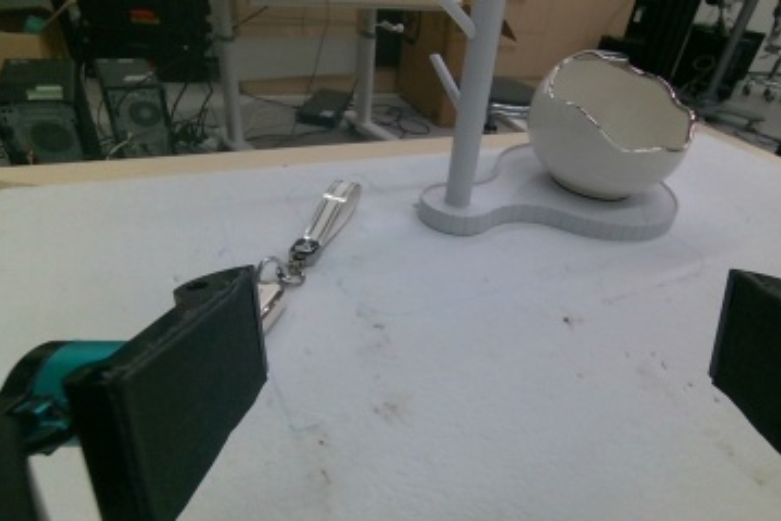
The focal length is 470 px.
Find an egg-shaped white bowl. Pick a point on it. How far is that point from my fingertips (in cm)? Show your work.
Where the fingertips would meet: at (480, 291), depth ≈ 11.4 cm
Egg-shaped white bowl: at (604, 150), depth ≈ 35.4 cm
Ahead = object depth − fingertip depth = 35.4 − 11.4 = 24.0 cm
Right of the fingertips ≈ 11.3 cm
Down from the fingertips ≈ -9.0 cm
Distance = √(ahead² + right² + down²) = √(24.0² + 11.3² + (-9.0)²) = 28.0 cm
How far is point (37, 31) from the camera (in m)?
1.81
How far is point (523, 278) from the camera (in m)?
0.32
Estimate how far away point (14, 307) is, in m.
0.24
